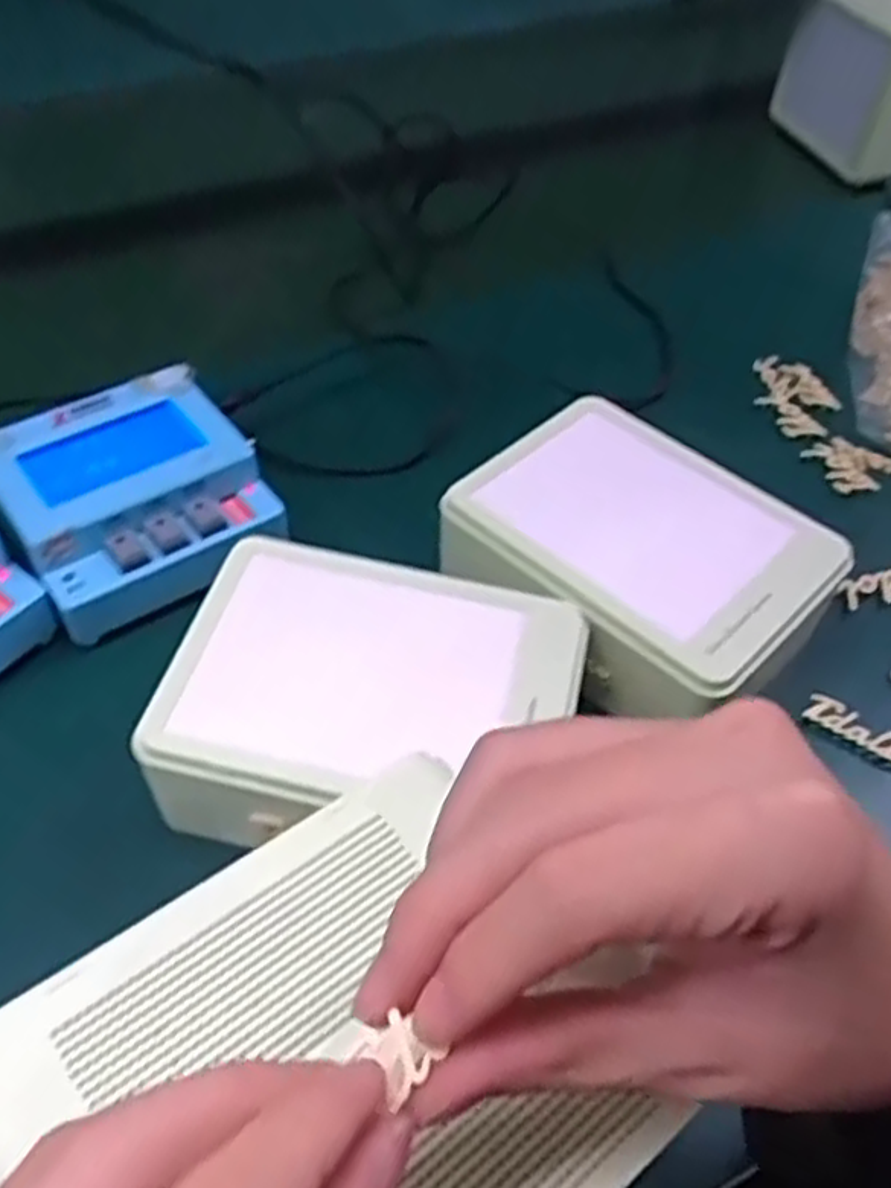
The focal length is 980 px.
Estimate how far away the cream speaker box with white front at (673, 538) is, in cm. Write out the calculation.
Opposite edges: (461, 478), (785, 666)
Real span ≈ 15.6 cm
Span in the image = √((785 − 461)² + (666 − 478)²) = 375 px
Depth = focal length × real span ÷ span in the image = 980 × 15.6 ÷ 375 = 40.8 cm
